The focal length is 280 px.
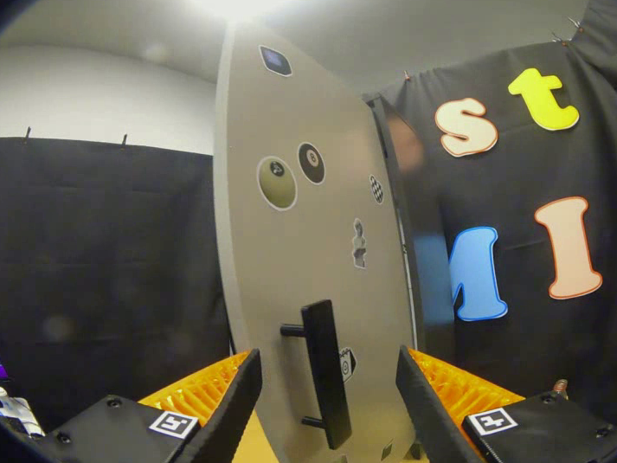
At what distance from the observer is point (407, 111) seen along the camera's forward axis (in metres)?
0.81

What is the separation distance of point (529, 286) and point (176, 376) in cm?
132.2

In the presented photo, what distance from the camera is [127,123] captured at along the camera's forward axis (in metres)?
1.16

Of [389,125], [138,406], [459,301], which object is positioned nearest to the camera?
[138,406]

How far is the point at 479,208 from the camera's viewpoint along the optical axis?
0.65m

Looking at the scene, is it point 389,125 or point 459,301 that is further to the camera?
point 459,301

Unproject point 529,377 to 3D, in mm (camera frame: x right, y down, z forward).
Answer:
(570, 441, 474)

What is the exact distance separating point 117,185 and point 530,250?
146.9 cm

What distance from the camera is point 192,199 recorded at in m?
1.24

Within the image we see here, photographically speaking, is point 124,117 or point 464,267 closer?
point 464,267

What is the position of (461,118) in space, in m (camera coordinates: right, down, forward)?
(0.442, -0.389, 0.689)

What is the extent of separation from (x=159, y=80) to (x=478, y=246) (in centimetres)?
189.7

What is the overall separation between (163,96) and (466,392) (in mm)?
1877

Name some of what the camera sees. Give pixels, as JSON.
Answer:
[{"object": "cabinet door", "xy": [309, 264]}]

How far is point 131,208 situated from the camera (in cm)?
103.1

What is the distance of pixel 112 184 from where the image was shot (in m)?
0.99

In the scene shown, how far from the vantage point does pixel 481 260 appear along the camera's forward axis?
63.1 centimetres

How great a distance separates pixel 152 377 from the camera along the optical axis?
2.944 feet
